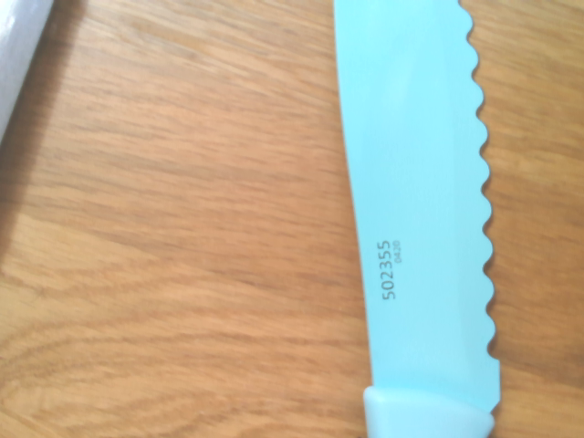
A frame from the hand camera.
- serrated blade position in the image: x=421, y=182
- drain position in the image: not in the image
